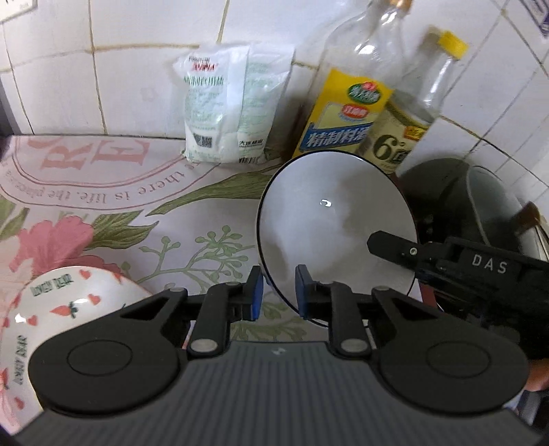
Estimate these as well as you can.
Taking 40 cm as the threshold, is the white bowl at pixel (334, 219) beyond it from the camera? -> nope
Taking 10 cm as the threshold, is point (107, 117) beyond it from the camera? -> yep
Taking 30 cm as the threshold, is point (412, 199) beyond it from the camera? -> yep
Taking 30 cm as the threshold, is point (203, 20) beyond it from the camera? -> nope
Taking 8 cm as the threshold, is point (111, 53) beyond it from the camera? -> yep
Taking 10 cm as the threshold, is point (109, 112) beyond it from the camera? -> yep
